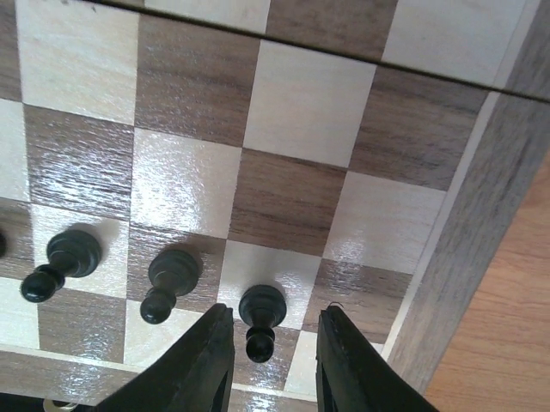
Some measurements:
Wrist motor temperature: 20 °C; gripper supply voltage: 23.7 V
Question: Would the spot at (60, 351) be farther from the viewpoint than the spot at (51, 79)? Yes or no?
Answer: Yes

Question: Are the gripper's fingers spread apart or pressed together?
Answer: The gripper's fingers are spread apart.

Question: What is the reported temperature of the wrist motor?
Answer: 20 °C

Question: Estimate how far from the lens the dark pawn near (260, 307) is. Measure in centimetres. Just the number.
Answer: 10.6

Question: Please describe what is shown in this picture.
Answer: The picture shows a wooden chessboard with several dark pawns on it, viewed from above with a pair of black gripper fingers at the bottom edge.

